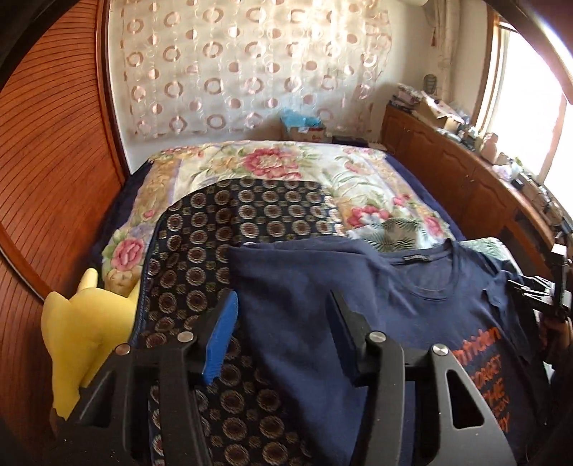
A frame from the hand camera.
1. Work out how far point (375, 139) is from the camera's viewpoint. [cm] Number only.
182.1
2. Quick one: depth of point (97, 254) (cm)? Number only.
45.3
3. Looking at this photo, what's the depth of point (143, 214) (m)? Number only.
0.615
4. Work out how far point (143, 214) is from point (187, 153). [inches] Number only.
18.6
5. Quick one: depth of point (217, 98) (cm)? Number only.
137.1
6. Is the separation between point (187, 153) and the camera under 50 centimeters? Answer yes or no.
no
